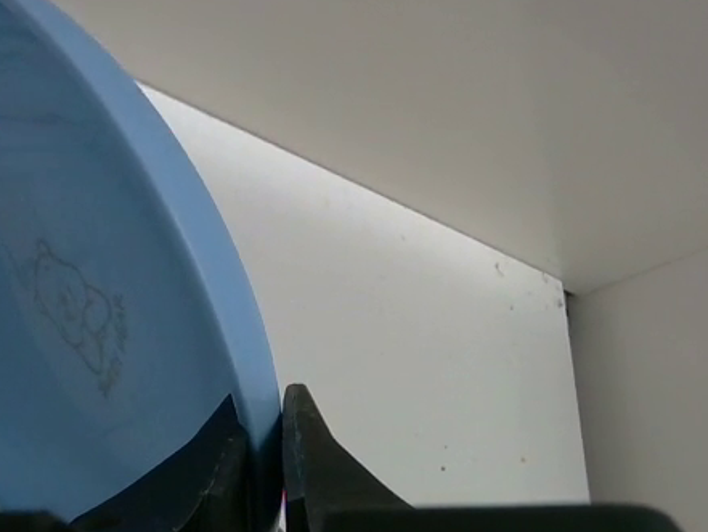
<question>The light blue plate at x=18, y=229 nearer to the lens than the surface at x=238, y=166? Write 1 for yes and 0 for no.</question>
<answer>1</answer>
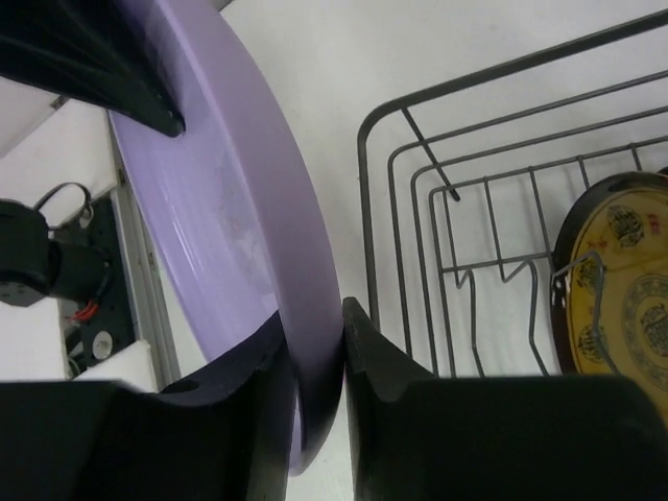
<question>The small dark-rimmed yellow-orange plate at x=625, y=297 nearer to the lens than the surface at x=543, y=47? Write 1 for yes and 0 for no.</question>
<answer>1</answer>
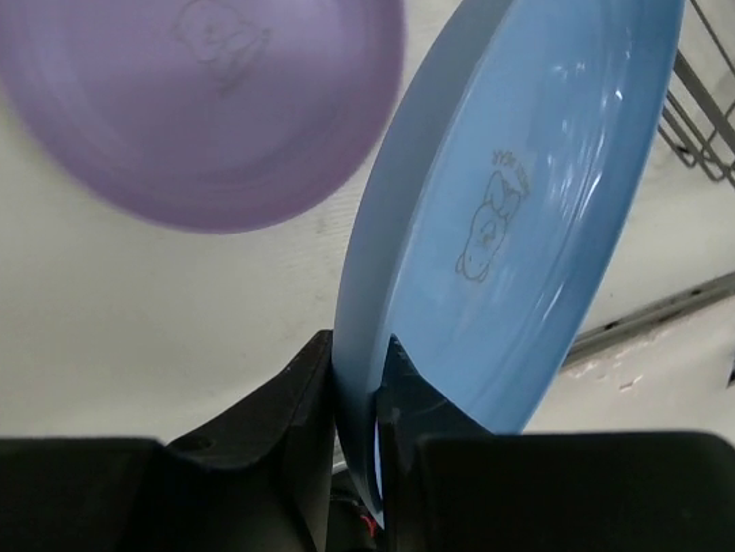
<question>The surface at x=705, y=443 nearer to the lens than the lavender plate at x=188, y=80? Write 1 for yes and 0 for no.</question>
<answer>1</answer>
